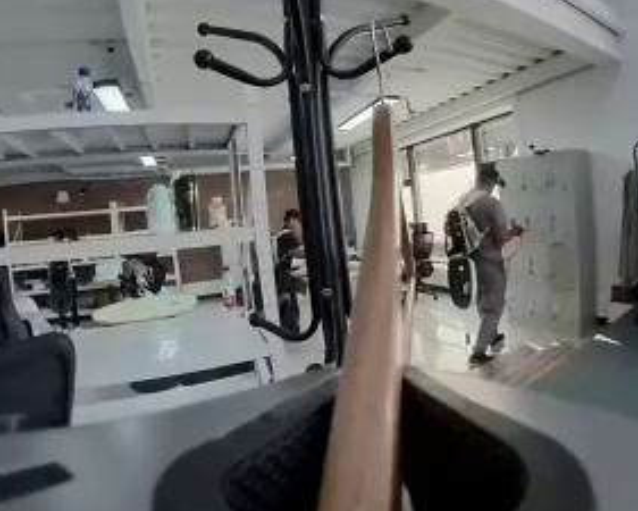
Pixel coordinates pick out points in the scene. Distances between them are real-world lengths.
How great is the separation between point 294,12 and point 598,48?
312.4 cm

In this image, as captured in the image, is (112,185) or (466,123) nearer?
(466,123)

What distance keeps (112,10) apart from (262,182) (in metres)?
1.875

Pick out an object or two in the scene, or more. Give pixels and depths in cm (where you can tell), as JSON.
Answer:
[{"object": "coat rack", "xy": [309, 60], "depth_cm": 37.4}, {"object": "hanger", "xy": [371, 289]}]

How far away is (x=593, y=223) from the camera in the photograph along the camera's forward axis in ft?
8.774

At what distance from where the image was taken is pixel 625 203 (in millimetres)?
2223

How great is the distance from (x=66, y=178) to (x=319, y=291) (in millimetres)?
5921

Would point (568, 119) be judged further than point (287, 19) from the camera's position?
Yes

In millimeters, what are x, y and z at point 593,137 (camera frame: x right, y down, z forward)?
(2620, -1080, 2507)

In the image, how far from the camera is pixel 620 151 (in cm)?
227.9

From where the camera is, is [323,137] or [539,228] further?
[539,228]

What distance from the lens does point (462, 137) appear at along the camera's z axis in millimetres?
4454

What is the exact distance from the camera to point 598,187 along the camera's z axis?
8.438ft

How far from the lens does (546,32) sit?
181.5 cm

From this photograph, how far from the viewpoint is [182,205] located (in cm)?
120.5

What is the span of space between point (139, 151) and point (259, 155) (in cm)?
79.8

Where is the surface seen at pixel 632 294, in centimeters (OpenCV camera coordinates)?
(275.6, 45.0, 232.4)

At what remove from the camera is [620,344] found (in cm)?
195.1
